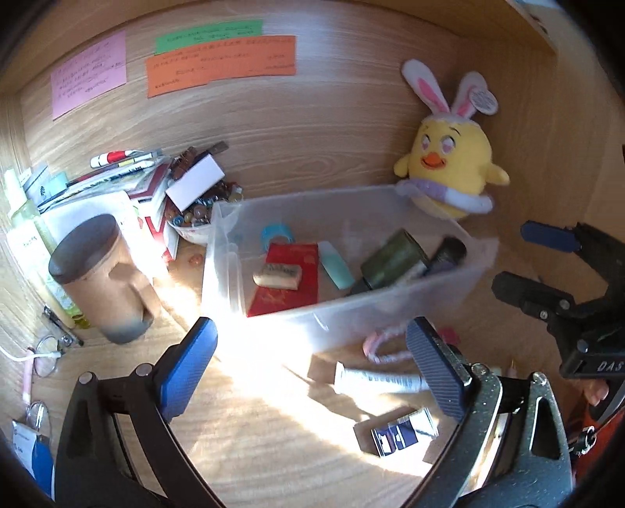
<question>Let me know the depth of the yellow plush chick. [inches]</question>
<answer>11.4 in</answer>
<question>Find the red packet and give the pixel.</question>
<answer>(308,282)</answer>
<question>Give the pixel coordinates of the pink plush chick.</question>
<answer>pink plush chick not visible</answer>
<question>the depth at the spot at (258,262) in inches?</question>
<answer>11.4 in</answer>
<question>Depth to the spot at (485,90), please. [inches]</question>
<answer>10.1 in</answer>
